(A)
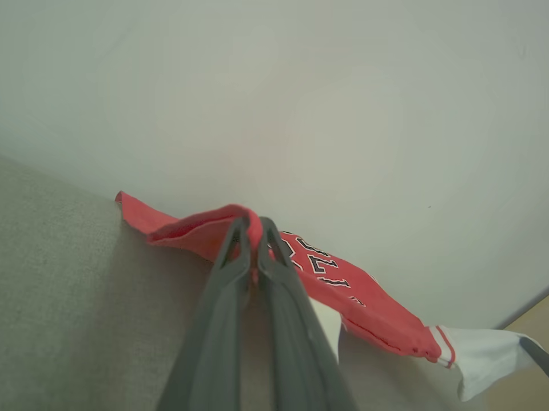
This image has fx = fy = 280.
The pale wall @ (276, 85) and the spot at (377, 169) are 10 in apart.
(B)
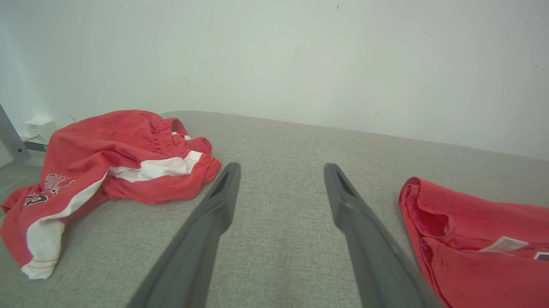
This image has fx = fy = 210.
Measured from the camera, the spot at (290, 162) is 12 in away.
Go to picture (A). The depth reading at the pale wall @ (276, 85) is 17 in.
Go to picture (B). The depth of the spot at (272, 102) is 25 in.
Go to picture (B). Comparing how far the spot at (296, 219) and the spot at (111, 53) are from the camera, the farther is the spot at (111, 53).
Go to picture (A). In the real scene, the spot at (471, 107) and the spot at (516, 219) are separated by 16 in, point to point.
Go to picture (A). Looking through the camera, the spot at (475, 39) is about 19 in away.
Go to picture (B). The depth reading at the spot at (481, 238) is 8 in.
